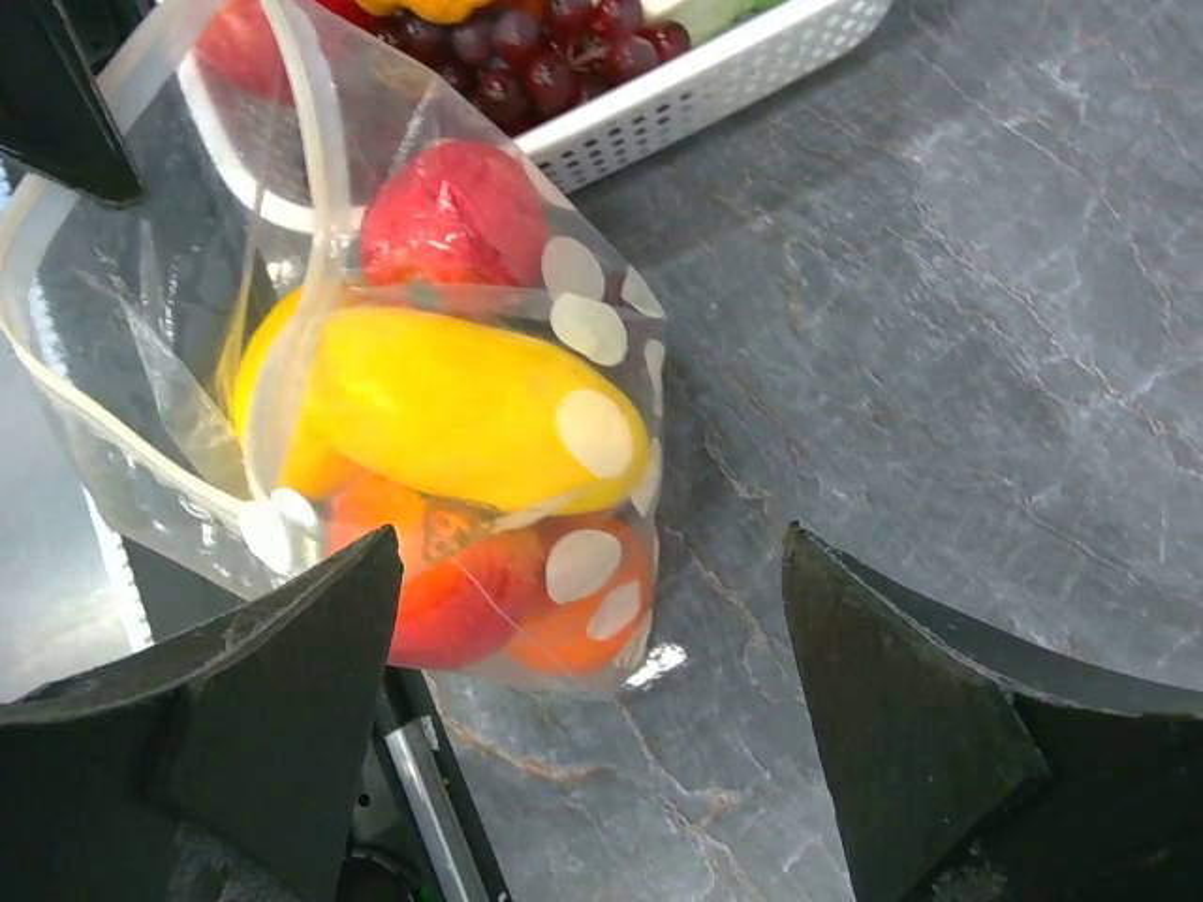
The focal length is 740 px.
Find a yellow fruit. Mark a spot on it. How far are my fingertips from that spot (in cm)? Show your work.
Where the fingertips would meet: at (588, 555), depth ≈ 14.9 cm
Yellow fruit: at (457, 408), depth ≈ 21.2 cm
Ahead = object depth - fingertip depth = 21.2 - 14.9 = 6.3 cm
Right of the fingertips ≈ -3.8 cm
Down from the fingertips ≈ -3.4 cm
Distance = √(ahead² + right² + down²) = √(6.3² + (-3.8)² + (-3.4)²) = 8.1 cm
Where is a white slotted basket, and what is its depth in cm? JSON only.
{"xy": [786, 42], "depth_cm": 30.4}
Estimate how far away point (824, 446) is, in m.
0.34
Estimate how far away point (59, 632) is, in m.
0.40
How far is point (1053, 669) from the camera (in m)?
0.08
